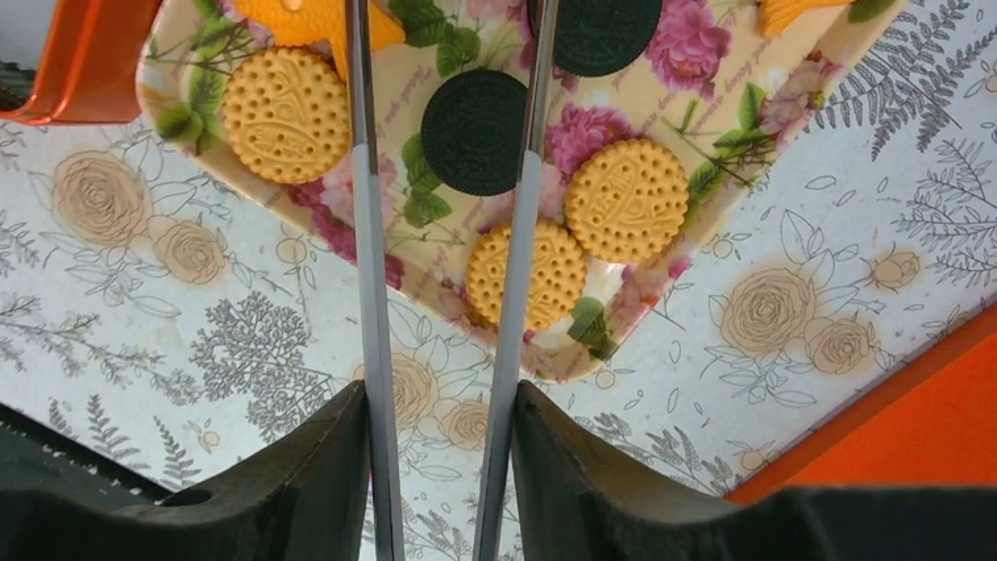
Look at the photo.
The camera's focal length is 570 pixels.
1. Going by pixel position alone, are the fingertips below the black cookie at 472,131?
Yep.
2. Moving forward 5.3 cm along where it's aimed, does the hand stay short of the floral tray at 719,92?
yep
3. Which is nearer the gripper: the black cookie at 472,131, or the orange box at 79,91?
In the comparison of the black cookie at 472,131 and the orange box at 79,91, the gripper's nearest is the black cookie.
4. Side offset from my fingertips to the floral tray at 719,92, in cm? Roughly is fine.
Lining my fingers up with the floral tray at 719,92 takes a sideways move of 11 cm right.
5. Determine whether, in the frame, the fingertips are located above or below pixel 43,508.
In the frame, the fingertips are above pixel 43,508.
